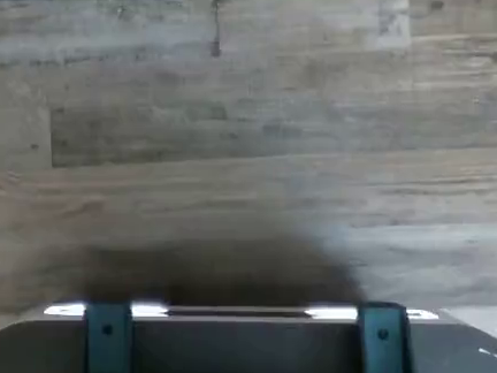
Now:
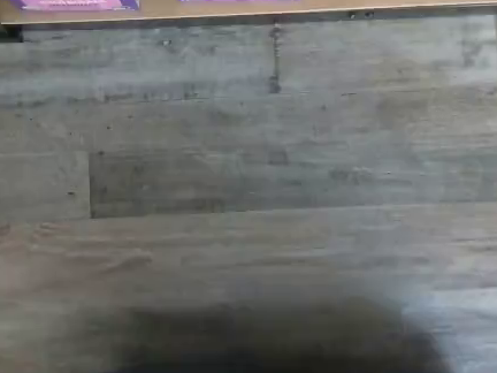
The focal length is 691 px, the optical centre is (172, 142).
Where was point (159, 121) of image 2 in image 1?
[113, 81]
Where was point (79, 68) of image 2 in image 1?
[41, 33]
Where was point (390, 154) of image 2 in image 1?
[315, 110]
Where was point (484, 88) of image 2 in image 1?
[397, 52]
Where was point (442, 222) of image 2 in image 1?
[358, 169]
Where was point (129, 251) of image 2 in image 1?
[86, 196]
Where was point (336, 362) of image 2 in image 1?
[266, 290]
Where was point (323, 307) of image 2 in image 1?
[256, 243]
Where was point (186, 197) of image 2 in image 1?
[137, 148]
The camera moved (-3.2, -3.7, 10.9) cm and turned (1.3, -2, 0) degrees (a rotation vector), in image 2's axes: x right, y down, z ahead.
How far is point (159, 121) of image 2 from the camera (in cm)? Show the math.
Same point in image 1: (113, 81)
Lens distortion: small
Without the rotation = (113, 81) rotated by (-1.3, 2, 0) degrees = (137, 97)
Shift in y = 97 − 121 = -24 px
Pixels from centre = 97 − 142 = -45 px
Depth = (focal length × move down − pixels from centre × move ahead) ÷ shift = (691 × (-3.7) − (-45) × 10.9) ÷ (-24) = (-2556.7 − (-490.5)) ÷ (-24) = -2066.2 ÷ (-24) = 86.1 cm
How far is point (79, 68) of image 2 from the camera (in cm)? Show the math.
Same point in image 1: (41, 33)
Lens distortion: small
Without the rotation = (41, 33) rotated by (-1.3, 2, 0) degrees = (66, 50)
Shift in y = 50 − 68 = -18 px
Pixels from centre = 50 − 142 = -92 px
Depth = (focal length × move down − pixels from centre × move ahead) ÷ shift = (691 × (-3.7) − (-92) × 10.9) ÷ (-18) = (-2556.7 − (-1002.8)) ÷ (-18) = -1553.9 ÷ (-18) = 86.3 cm
